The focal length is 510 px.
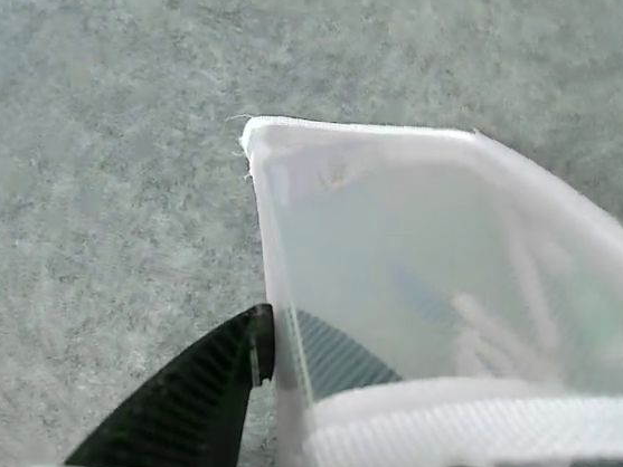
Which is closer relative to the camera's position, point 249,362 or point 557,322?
point 249,362

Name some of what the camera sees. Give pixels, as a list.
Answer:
- clear pouch (425, 270)

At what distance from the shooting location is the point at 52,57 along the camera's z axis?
250 mm

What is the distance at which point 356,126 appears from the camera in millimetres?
262

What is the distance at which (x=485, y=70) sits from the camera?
0.275 m

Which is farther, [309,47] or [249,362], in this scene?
[309,47]

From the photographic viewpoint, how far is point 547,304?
0.244 m

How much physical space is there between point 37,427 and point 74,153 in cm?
14.2

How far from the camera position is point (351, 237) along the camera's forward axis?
0.786 feet

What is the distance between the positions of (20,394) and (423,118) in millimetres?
253

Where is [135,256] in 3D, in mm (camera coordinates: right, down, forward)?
(-90, 12, 261)

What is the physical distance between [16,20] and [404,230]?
0.214m

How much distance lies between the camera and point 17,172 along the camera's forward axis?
25.2cm

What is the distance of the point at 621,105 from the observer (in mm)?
284

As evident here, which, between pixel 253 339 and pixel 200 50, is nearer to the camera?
pixel 253 339

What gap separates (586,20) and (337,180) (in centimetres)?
16.6

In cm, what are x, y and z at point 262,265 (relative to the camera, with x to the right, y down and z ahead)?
(-2.6, 1.7, 26.8)

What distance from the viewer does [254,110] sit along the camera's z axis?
26.3cm
